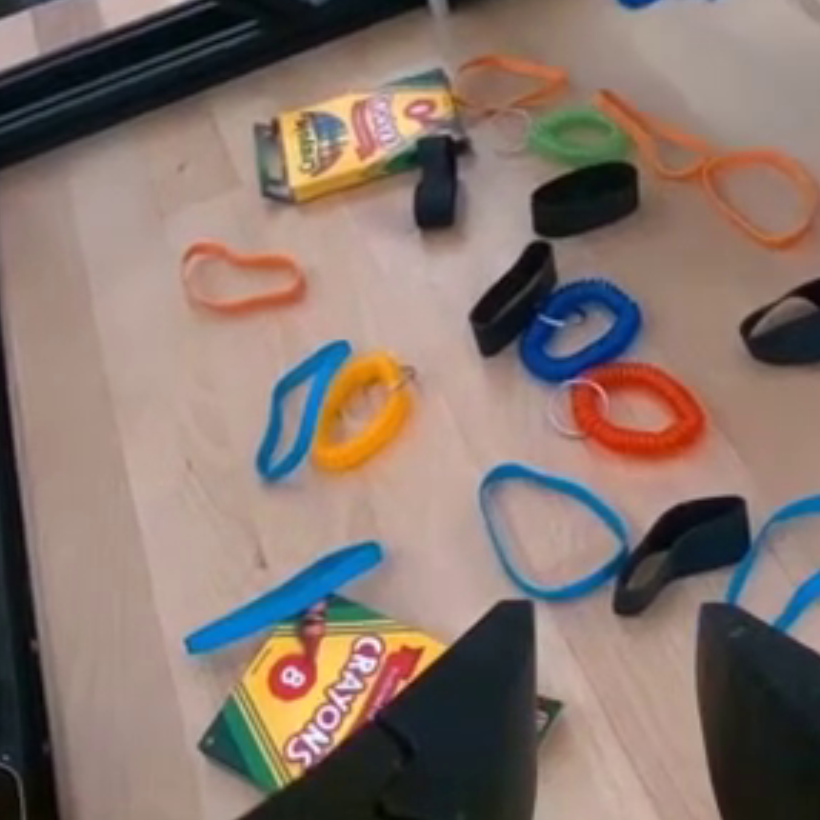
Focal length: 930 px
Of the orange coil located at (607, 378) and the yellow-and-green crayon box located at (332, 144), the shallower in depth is the orange coil.
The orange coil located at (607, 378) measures 5.2cm across.
